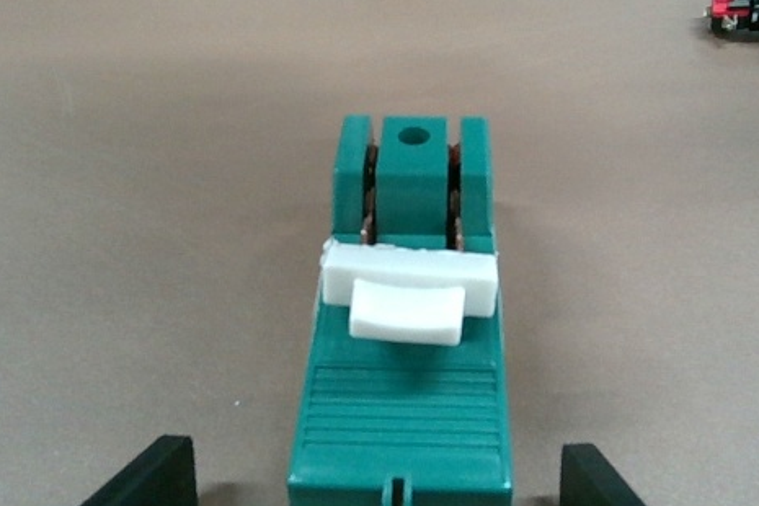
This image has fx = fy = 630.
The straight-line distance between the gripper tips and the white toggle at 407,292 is 6 cm.
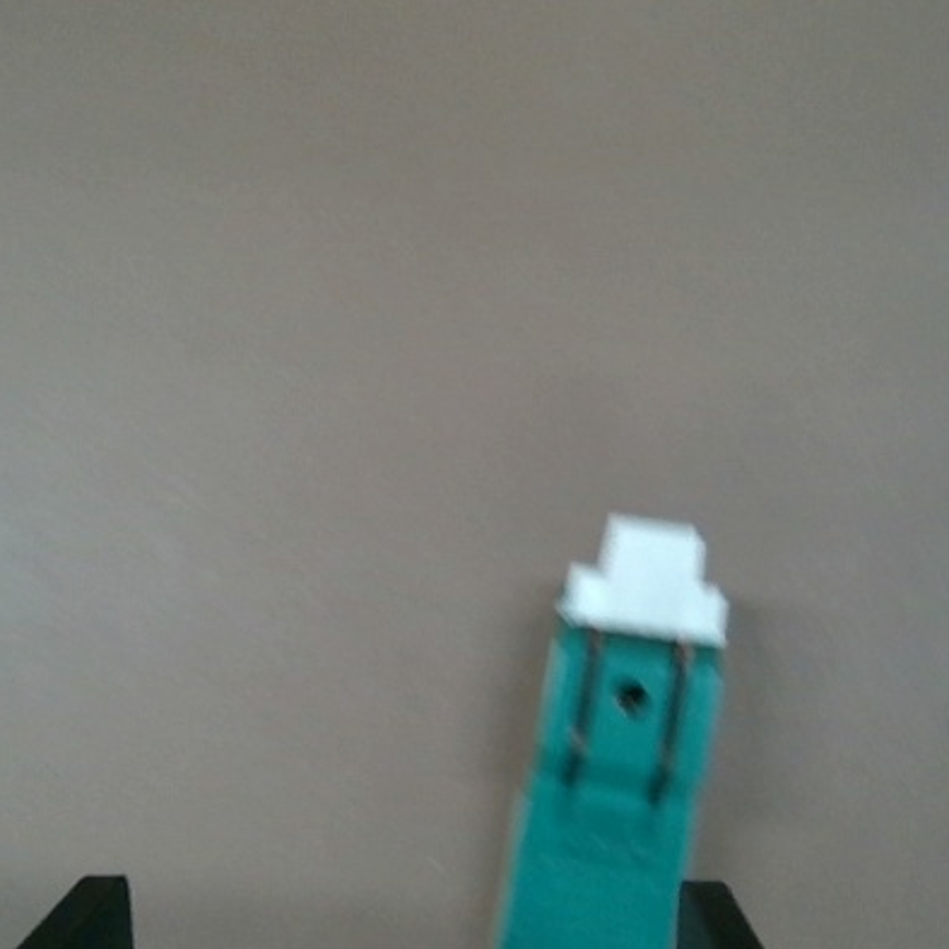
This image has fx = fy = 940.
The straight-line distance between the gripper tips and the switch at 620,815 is 9 cm.
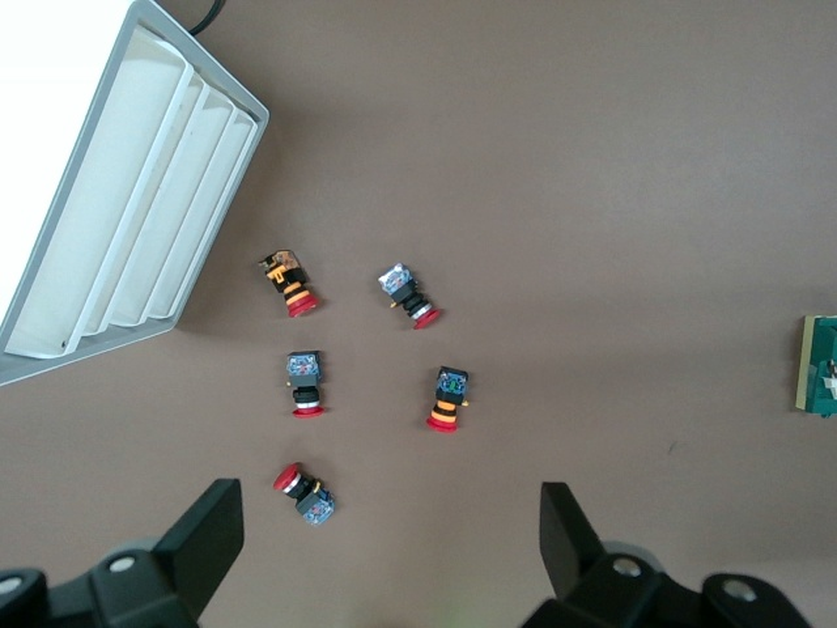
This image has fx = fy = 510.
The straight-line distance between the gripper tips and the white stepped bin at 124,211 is 35 cm.
